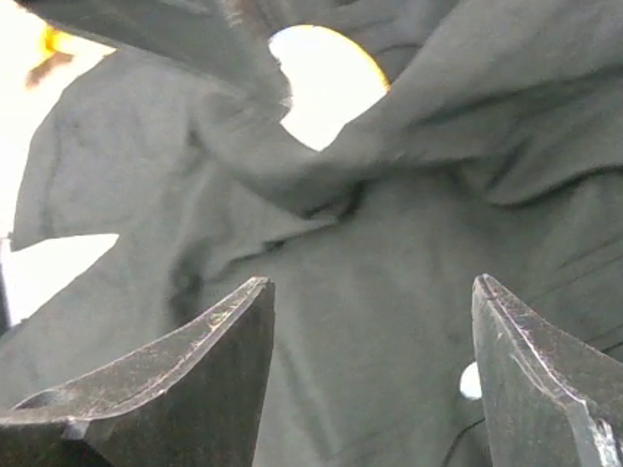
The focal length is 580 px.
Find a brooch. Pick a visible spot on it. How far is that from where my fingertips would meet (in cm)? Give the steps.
Where the fingertips would meet: pixel (371, 291), depth ≈ 14.9 cm
Brooch: pixel (325, 81), depth ≈ 16.2 cm
Forward = object depth − fingertip depth = 16.2 − 14.9 = 1.3 cm
Right of the fingertips ≈ -1.3 cm
Down from the fingertips ≈ -5.8 cm
Straight-line distance = √(forward² + right² + down²) = √(1.3² + (-1.3)² + (-5.8)²) = 6.1 cm
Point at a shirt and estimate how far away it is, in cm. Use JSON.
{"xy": [581, 81], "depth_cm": 17.7}
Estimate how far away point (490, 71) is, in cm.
16.5
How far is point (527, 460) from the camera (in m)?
0.089
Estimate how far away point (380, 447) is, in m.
0.211
